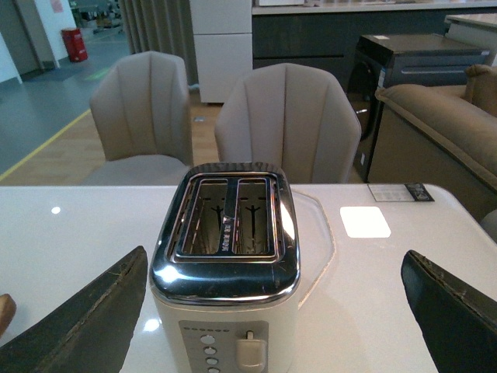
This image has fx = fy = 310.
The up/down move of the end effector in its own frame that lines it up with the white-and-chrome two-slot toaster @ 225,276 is 141 millimeters down.
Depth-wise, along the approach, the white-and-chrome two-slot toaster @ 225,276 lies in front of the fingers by 131 millimeters.
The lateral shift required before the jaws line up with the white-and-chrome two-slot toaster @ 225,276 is 30 millimeters to the left.
